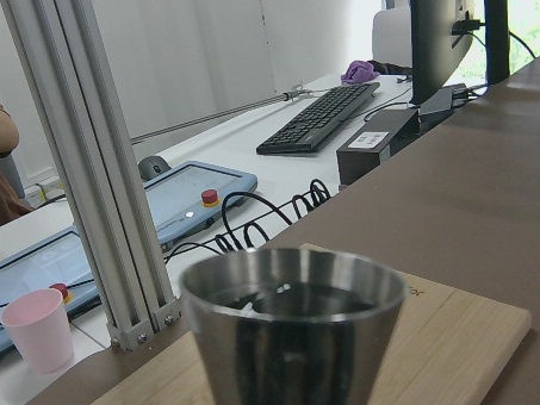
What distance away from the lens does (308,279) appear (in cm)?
13.8

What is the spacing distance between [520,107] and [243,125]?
2.304 feet

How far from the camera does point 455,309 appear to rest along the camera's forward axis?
0.490 m

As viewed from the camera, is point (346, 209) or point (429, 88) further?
point (429, 88)

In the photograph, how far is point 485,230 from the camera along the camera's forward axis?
625 mm

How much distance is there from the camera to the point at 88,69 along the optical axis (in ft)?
1.445

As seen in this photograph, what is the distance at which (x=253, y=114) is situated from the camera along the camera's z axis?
1.525m

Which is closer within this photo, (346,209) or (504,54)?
(346,209)

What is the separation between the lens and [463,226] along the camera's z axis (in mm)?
640

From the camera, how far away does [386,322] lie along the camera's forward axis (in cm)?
10.2

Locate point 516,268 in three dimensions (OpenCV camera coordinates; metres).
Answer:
(0.239, 0.064, 0.555)

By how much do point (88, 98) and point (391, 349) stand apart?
0.318m

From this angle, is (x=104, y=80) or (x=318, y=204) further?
(x=318, y=204)

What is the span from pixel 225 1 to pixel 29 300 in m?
1.973

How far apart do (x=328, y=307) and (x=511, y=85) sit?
1059mm

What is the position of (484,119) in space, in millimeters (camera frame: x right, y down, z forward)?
(350, -136, 922)

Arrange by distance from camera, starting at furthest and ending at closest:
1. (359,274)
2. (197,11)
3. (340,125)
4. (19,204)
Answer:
(197,11) → (19,204) → (340,125) → (359,274)

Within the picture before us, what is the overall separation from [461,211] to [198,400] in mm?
393

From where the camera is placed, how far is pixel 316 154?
1173 mm

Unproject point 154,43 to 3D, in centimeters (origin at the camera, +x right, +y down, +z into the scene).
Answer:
(-57.6, -79.4, 270.7)

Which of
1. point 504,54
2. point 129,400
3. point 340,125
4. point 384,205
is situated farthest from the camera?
point 340,125

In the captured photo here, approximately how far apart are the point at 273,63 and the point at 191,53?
43.7 centimetres

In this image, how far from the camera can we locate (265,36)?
232.6cm
